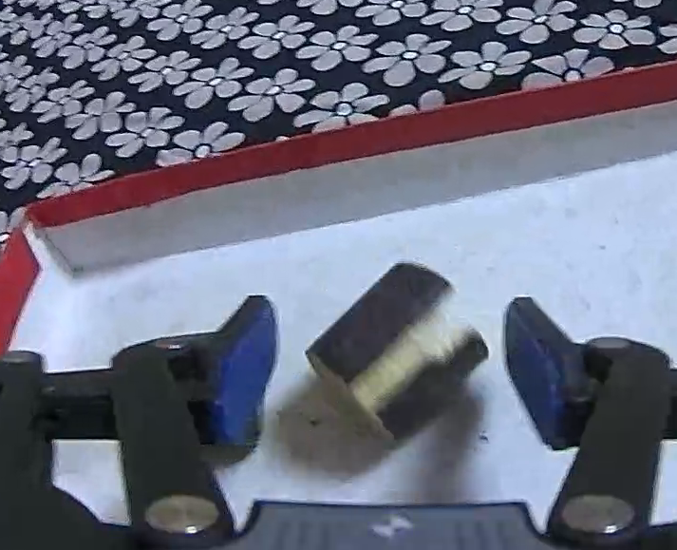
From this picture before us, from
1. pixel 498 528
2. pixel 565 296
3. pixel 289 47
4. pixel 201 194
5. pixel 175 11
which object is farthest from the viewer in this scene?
pixel 175 11

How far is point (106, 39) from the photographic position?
0.389m

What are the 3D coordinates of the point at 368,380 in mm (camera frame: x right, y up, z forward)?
(6, -22, 144)

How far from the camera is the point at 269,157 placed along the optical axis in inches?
8.57

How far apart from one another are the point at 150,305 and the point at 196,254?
2.4cm

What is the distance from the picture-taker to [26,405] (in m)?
0.085

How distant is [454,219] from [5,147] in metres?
0.247

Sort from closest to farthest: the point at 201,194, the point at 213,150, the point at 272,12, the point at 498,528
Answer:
1. the point at 498,528
2. the point at 201,194
3. the point at 213,150
4. the point at 272,12

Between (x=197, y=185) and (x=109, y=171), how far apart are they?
3.67 inches

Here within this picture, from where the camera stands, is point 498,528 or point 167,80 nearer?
point 498,528

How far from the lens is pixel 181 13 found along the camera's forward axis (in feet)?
1.262

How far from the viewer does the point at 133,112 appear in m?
0.326

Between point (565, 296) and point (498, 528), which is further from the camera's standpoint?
point (565, 296)

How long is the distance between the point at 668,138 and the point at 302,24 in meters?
0.201

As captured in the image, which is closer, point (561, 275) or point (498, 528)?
point (498, 528)

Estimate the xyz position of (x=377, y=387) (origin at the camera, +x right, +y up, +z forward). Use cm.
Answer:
(0.8, -2.3, 14.4)

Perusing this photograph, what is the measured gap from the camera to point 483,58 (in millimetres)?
282

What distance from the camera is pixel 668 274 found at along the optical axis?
187 millimetres

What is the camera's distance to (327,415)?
193 mm

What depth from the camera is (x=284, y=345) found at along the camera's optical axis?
0.690ft

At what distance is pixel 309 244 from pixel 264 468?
77 mm

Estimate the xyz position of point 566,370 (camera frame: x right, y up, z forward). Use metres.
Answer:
(0.032, -0.015, 0.098)
